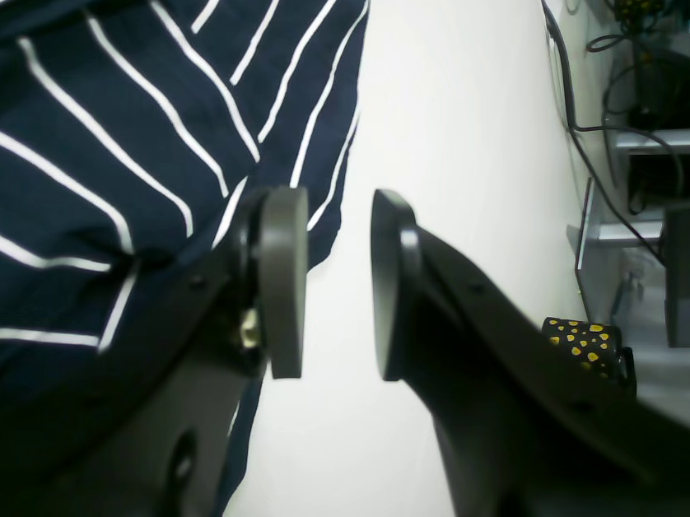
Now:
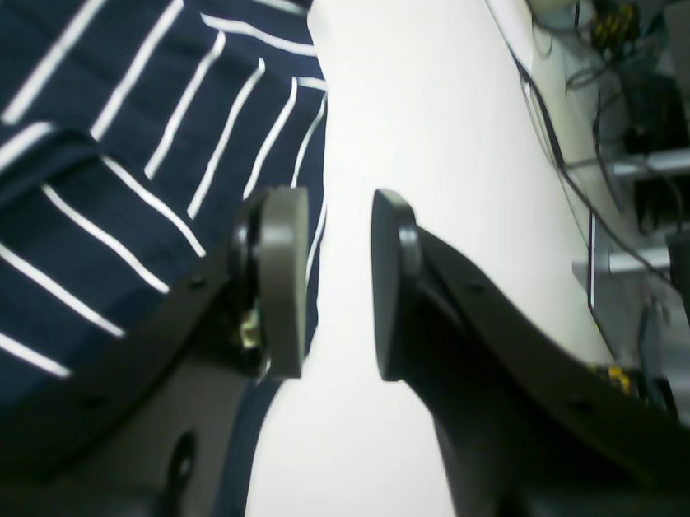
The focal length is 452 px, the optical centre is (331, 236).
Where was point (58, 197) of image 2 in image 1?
[107, 36]
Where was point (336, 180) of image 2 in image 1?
[368, 92]
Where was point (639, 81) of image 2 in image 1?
[654, 54]
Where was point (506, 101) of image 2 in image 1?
[531, 56]
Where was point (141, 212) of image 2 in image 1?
[187, 73]
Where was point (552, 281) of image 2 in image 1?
[545, 244]
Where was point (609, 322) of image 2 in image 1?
[590, 288]
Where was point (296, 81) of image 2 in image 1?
out of view
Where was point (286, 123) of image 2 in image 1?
[328, 16]
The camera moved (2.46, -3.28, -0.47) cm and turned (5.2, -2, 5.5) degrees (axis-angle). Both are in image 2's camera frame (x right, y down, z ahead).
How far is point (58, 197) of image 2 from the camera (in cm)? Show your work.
Match in image 1: (107, 36)
Lens distortion: small
Without the rotation = (107, 36) rotated by (-5.2, 2, -5.5) degrees = (118, 106)
Disparity in y = 106 − 197 = -91 px
Pixels from centre = 106 − 236 = -130 px
Depth = (focal length × move down − pixels from centre × move ahead) ÷ disparity = (452 × (-3.28) − (-130) × (-0.47)) ÷ (-91) = (-1482.56 − 61.1) ÷ (-91) = -1543.66 ÷ (-91) = 17.0 cm
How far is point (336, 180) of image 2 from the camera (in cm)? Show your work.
Match in image 1: (368, 92)
Lens distortion: small
Without the rotation = (368, 92) rotated by (-5.2, 2, -5.5) degrees = (371, 132)
Disparity in y = 132 − 180 = -48 px
Pixels from centre = 132 − 236 = -104 px
Depth = (focal length × move down − pixels from centre × move ahead) ÷ disparity = (452 × (-3.28) − (-104) × (-0.47)) ÷ (-48) = (-1482.56 − 48.88) ÷ (-48) = -1531.44 ÷ (-48) = 31.9 cm
